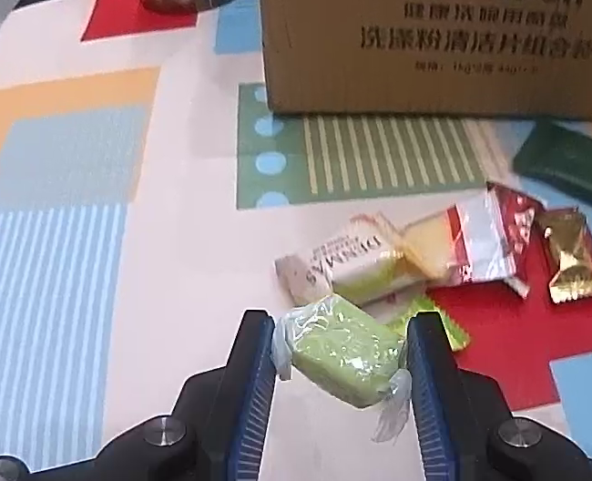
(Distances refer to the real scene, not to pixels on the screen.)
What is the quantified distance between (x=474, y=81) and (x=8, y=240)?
0.906 feet

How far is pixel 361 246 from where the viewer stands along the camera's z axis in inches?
9.17

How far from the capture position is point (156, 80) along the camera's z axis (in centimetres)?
36.3

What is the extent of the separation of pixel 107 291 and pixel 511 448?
22.4 centimetres

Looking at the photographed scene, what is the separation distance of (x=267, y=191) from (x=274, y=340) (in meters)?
0.182

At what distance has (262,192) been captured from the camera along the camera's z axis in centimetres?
29.5

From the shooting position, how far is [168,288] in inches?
10.29

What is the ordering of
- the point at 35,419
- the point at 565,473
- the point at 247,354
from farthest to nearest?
the point at 35,419 → the point at 247,354 → the point at 565,473

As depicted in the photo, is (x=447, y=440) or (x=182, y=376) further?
(x=182, y=376)

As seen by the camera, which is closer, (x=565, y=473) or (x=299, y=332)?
(x=565, y=473)

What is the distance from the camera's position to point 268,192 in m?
0.295

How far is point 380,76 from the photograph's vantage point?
29.7 centimetres

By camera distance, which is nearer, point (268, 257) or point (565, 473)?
point (565, 473)

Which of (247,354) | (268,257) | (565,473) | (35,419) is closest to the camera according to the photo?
(565,473)

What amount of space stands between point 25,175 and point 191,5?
19.4cm

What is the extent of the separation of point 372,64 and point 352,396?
218 millimetres

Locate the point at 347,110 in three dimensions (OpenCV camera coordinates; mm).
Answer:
(30, -75, 319)

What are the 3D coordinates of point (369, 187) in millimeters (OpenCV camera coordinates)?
(39, -28, 293)

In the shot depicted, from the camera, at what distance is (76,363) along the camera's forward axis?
0.238 metres

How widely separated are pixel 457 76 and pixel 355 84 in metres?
0.058

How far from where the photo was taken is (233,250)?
0.895 ft

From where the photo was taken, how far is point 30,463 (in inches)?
8.19

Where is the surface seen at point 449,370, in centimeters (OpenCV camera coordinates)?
(2.7, 2.4, 9.7)
